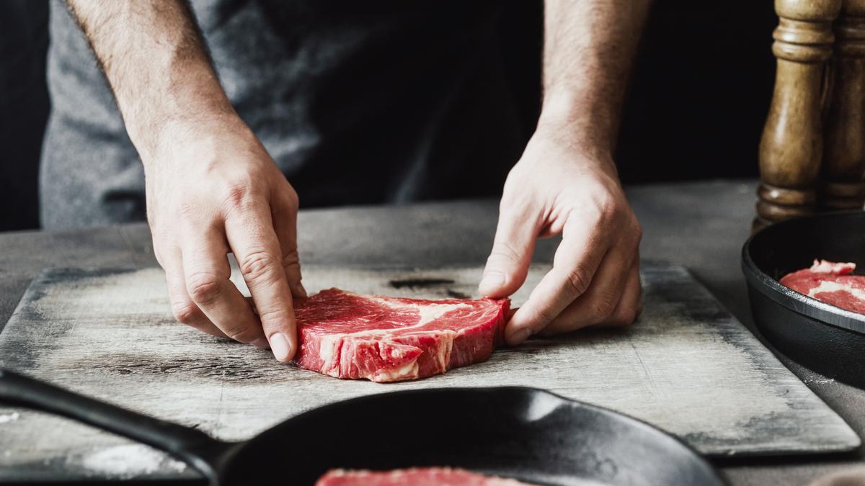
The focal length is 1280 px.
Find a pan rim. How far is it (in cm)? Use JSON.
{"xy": [562, 399], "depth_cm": 77.6}
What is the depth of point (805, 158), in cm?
104.9
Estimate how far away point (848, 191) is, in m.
1.073
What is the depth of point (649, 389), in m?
0.878
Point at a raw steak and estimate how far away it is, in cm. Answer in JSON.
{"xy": [394, 334], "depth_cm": 90.4}
